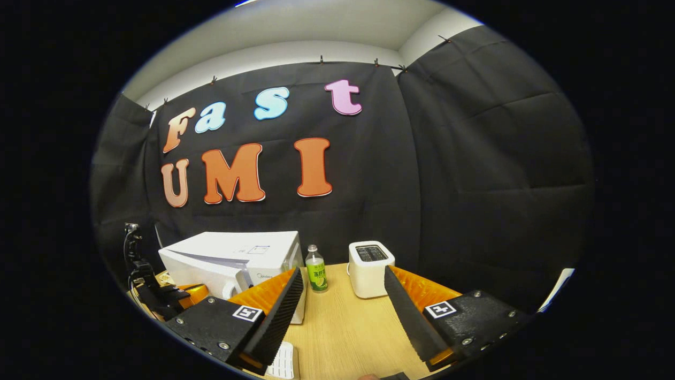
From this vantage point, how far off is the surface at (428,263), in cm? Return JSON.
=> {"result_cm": 75}
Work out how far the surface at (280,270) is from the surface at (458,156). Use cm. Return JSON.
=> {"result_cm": 82}
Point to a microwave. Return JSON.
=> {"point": [237, 256]}
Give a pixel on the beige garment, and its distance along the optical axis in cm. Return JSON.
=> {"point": null, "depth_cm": null}
